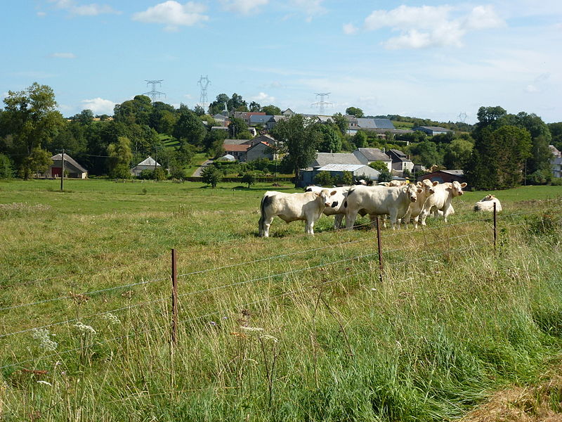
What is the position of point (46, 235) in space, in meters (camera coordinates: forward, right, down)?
(21.33, -8.78, 0.93)

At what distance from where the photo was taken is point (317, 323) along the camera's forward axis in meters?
6.87

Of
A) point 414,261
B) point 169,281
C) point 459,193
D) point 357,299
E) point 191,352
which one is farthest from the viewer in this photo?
point 459,193

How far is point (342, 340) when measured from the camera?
6.17 metres

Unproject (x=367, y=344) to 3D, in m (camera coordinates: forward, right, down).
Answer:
(5.96, 0.91, 1.39)

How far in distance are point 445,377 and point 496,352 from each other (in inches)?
33.9

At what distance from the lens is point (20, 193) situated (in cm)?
5378

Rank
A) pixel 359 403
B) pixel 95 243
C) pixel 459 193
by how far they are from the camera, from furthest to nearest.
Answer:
pixel 459 193 > pixel 95 243 > pixel 359 403

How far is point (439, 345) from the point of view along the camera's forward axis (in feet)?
19.4

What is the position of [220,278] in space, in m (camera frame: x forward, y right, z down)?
(11.80, -1.26, 1.40)

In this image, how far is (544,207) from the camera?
21.6 meters

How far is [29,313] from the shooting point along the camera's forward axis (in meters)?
10.6

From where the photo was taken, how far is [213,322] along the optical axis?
6.74 metres

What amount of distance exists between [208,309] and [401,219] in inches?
559

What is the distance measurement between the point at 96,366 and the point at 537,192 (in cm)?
6206

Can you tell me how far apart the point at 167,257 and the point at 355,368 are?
1087cm

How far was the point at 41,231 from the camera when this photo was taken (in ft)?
75.6

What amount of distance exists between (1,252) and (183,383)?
14241 millimetres

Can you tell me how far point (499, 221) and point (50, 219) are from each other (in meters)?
21.4

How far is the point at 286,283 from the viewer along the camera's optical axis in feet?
34.5

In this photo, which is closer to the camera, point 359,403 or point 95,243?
point 359,403

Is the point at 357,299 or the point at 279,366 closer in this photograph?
the point at 279,366

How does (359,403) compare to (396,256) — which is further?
(396,256)
